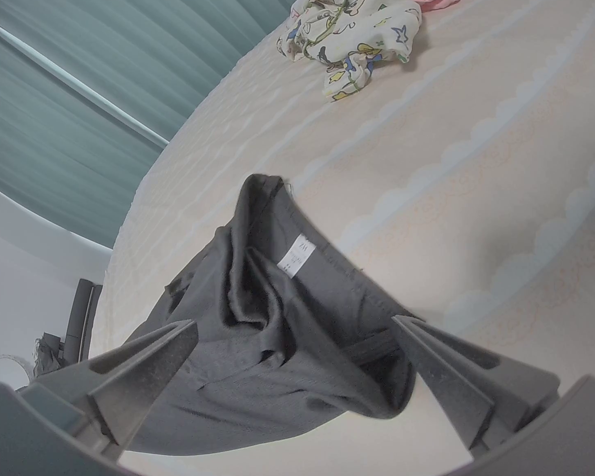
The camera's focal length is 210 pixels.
What margin of depth does the spot at pixel <249, 29> have over the spot at pixel <267, 233>, in millimetres? Answer in JSON. Answer: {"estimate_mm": 747}
Estimate the true distance between the spot at pixel <204, 396> and the spot at pixel <249, 29>. Report lengths in millimetres. Answer in JSON. Answer: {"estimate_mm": 1639}
Estimate the distance from the camera to the spot at pixel <287, 160>. Report lengths in millimetres. Answer in JSON. Answer: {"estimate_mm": 219}
Quick one: depth of the spot at pixel <213, 137>, in millimetres? Answer in JSON. Answer: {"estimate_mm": 445}
Is the spot at pixel <290, 192> at less than 400 mm from the camera? Answer in JSON. Answer: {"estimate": true}
Which one is deeper in the image, the spot at pixel <161, 57> or the spot at pixel <204, 396>? Answer in JSON. Answer: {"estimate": "spot at pixel <161, 57>"}
Not the pixel distance, the real one: how far is the spot at pixel <213, 137> from the spot at pixel <290, 192>, in millimetres? Answer in JSON. Answer: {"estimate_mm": 370}
